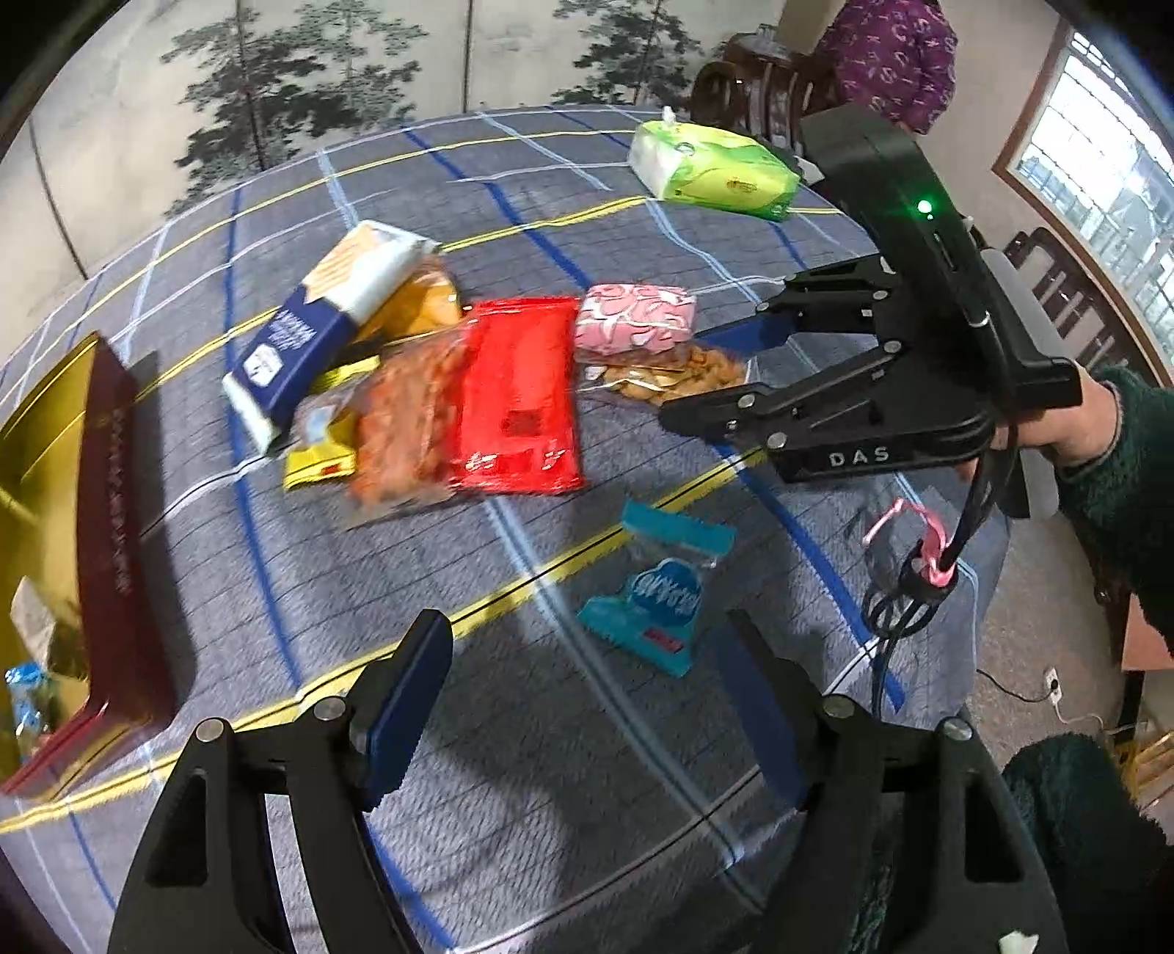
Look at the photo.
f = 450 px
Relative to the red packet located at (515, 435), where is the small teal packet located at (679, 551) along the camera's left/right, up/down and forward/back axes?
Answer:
61mm right, 44mm down and 18mm back
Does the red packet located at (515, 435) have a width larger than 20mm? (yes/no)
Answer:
yes
